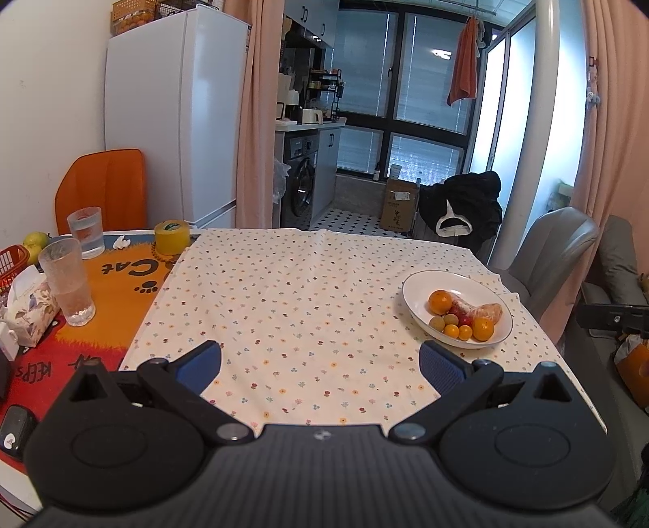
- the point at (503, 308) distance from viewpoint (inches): 18.4
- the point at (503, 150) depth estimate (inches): 61.3
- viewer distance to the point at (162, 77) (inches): 32.0
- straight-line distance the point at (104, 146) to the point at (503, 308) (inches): 60.4
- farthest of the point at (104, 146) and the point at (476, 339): point at (104, 146)
